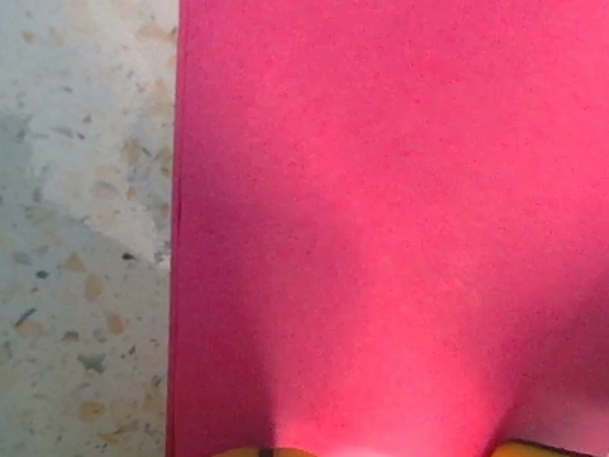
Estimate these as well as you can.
Looking through the camera, the spot at [372, 63] is about 0.069 m away.
Looking through the camera, the spot at [14, 316] is about 0.058 m away.
Looking through the camera, the spot at [490, 124] is about 0.078 m away.
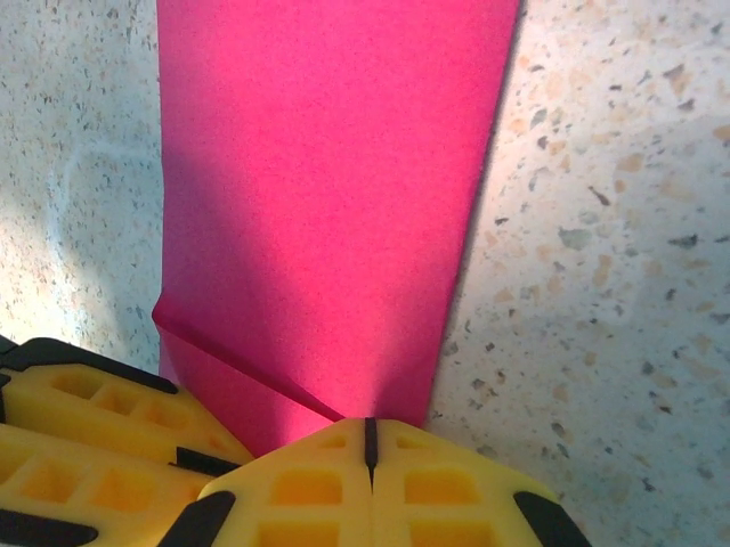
Looking through the camera, the spot at [569, 286] is about 0.072 m away.
Looking through the camera, the spot at [422, 131] is about 0.082 m away.
Looking through the camera, the spot at [343, 243] is about 0.096 m away.
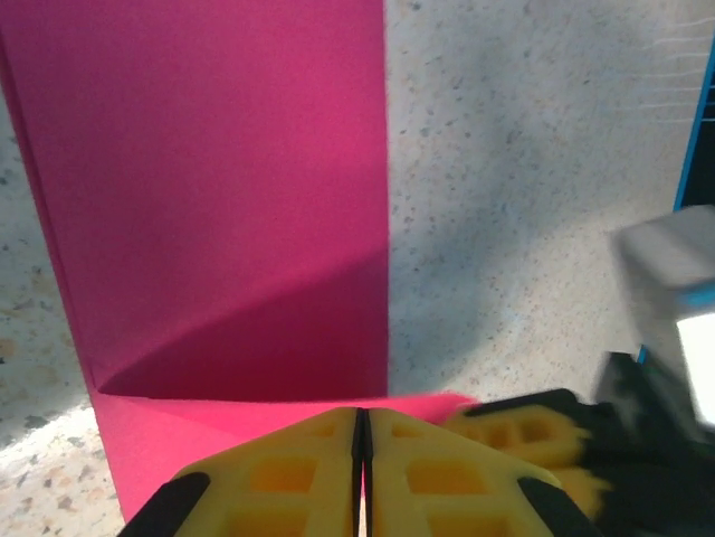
Looking through the camera, the spot at [80, 339] is about 0.091 m away.
Looking through the camera, the spot at [93, 222] is about 0.088 m away.
Looking through the camera, the spot at [596, 219] is about 0.305 m away.
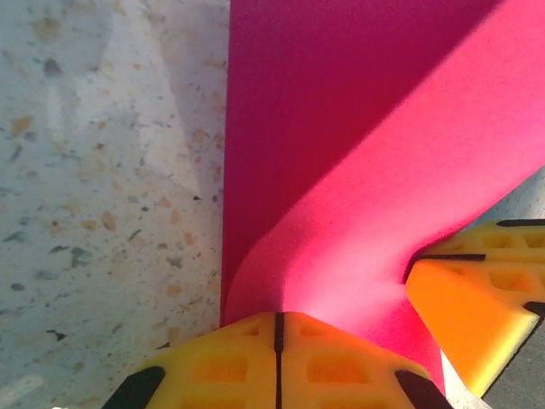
Looking through the camera, the spot at [312, 213] is about 0.084 m away.
Looking through the camera, the spot at [324, 277] is about 0.099 m away.
Looking through the camera, the spot at [291, 153] is about 0.074 m away.
